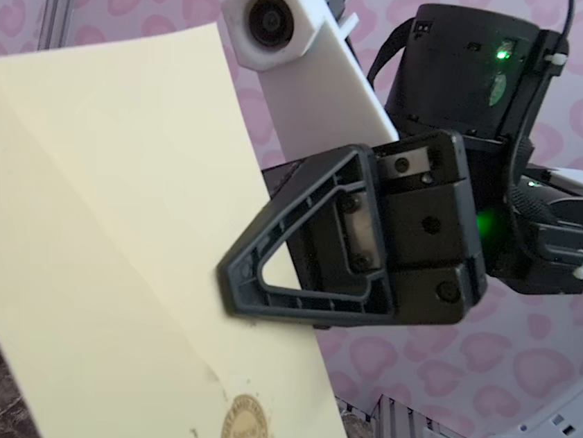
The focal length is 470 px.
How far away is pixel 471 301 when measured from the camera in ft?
0.643

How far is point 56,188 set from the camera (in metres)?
0.092

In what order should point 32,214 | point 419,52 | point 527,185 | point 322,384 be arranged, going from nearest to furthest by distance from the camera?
point 32,214, point 322,384, point 419,52, point 527,185

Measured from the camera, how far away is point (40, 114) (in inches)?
3.60

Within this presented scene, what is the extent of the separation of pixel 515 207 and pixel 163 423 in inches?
8.96

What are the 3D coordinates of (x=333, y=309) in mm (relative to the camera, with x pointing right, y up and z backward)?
(14, -32, -179)

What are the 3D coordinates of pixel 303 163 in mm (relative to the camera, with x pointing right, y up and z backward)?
(3, 21, -193)

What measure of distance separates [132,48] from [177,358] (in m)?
0.079

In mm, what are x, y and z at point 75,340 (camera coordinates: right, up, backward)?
(-46, -24, -91)

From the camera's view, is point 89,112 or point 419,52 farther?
point 419,52

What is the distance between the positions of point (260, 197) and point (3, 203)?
97 millimetres

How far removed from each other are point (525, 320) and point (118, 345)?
2.362ft

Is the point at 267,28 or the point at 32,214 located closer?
the point at 32,214

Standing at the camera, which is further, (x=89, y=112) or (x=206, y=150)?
(x=206, y=150)

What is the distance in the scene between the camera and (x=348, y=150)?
190mm

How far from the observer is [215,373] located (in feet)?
0.433

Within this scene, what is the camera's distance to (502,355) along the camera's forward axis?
2.428ft

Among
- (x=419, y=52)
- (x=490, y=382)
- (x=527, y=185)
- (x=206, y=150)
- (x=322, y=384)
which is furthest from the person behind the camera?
(x=490, y=382)

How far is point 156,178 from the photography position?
0.400ft

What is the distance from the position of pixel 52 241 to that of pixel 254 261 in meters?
0.072

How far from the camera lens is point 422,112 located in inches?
10.33

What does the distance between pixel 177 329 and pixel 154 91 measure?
0.062 m

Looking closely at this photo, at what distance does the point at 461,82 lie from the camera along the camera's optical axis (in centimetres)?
25.4
